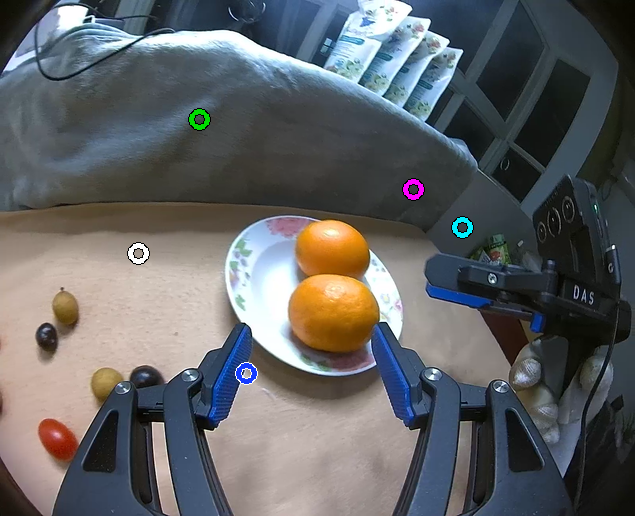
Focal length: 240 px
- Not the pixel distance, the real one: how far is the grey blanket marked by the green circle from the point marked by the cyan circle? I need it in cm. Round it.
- 59 centimeters
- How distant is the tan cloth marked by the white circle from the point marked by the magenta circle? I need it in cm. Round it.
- 39 centimeters
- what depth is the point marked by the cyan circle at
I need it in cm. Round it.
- 52 centimeters
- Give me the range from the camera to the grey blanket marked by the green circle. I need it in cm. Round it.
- 17 centimeters
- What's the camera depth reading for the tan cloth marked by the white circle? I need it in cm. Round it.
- 19 centimeters
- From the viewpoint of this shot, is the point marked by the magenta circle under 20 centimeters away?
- nope
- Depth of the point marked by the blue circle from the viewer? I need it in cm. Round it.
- 17 centimeters
